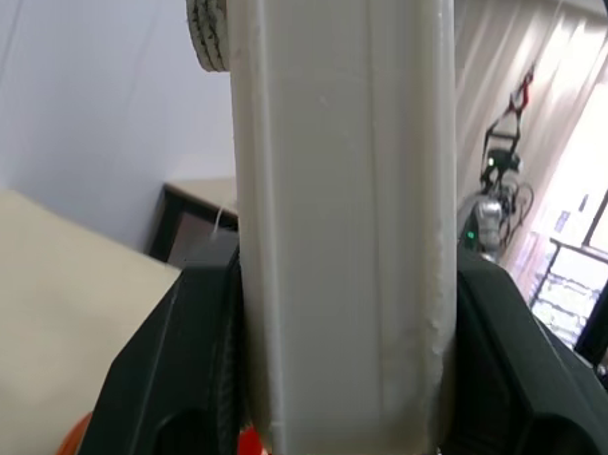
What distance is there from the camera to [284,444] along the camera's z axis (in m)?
0.07

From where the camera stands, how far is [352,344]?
70 mm

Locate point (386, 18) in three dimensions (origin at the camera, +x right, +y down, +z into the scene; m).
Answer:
(0.010, -0.026, 0.065)

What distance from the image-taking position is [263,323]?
2.77 inches

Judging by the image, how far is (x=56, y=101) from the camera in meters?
0.78

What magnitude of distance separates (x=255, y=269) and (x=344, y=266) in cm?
1.2

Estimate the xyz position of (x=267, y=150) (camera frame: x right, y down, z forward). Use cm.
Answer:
(-0.5, -1.0, 6.7)

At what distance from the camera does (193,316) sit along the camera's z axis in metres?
0.07

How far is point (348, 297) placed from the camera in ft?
0.23

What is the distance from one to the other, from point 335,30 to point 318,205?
0.02 meters

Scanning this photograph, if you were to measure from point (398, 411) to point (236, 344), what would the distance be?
0.02 m

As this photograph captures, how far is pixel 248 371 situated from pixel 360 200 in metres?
0.03

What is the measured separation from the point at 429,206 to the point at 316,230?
0.047ft

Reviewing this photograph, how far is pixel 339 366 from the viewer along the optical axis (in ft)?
0.23

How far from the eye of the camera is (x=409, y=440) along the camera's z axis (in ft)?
0.23

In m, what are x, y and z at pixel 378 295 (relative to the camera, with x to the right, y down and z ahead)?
(0.010, 0.009, 0.069)

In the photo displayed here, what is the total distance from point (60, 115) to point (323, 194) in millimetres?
844

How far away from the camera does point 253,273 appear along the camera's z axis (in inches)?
2.74
